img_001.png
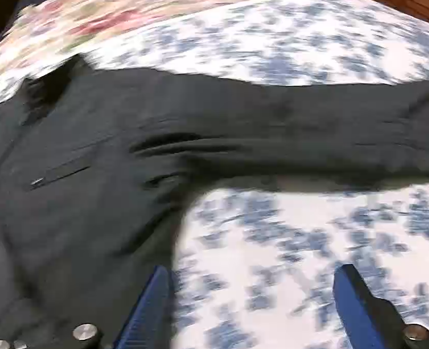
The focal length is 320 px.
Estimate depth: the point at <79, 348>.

6.9cm

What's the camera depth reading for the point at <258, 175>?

27.9cm

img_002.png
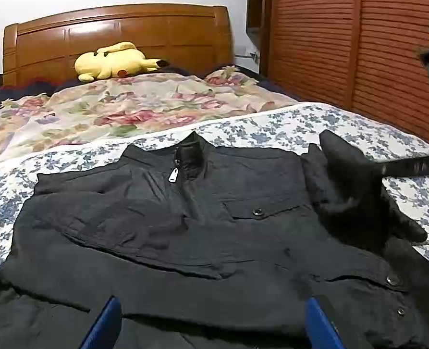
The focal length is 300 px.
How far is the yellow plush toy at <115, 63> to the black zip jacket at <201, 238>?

137.2cm

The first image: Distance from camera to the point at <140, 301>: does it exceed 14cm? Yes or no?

no

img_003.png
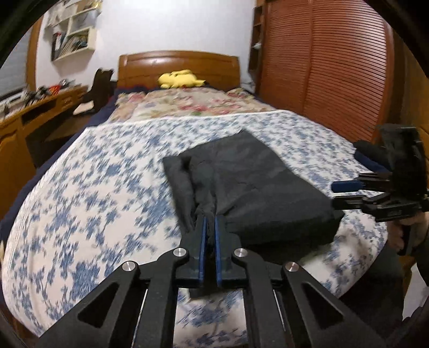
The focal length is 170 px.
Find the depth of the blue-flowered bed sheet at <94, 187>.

31.0cm

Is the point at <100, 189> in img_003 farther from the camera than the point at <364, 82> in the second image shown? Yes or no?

no

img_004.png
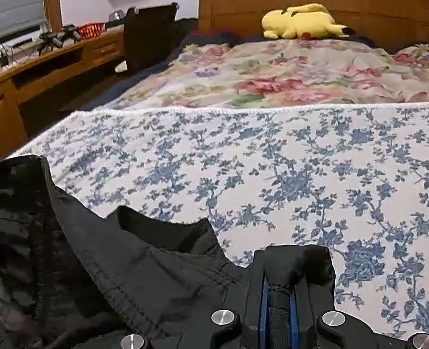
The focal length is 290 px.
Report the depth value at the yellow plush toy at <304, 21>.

137.0cm

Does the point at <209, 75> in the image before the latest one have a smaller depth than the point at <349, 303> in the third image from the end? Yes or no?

no

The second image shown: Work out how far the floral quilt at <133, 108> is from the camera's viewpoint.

103.4cm

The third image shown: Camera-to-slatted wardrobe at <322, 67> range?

74.4cm

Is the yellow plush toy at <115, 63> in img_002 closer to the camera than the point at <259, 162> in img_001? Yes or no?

no

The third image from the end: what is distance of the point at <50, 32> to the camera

139.8cm

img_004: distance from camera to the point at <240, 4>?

159.4cm

